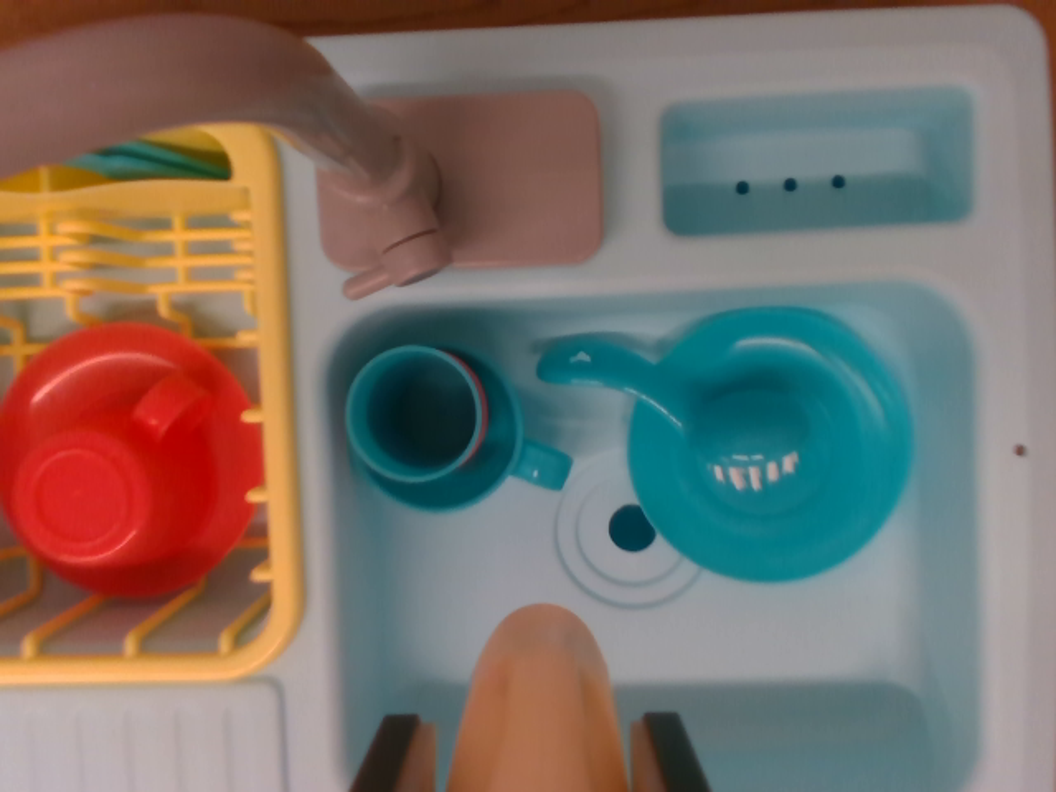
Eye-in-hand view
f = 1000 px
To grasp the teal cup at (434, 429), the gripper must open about 5 centimeters.
